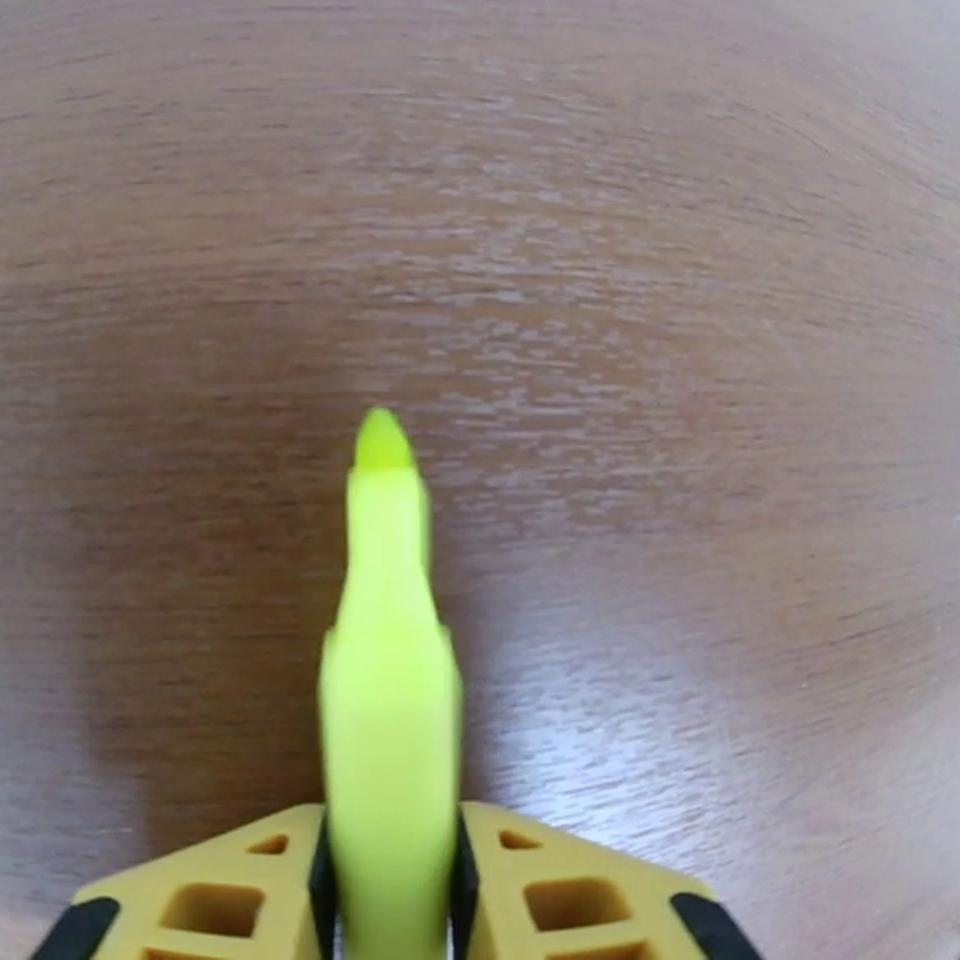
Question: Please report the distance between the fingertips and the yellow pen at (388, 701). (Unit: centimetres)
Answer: ~3.1 cm

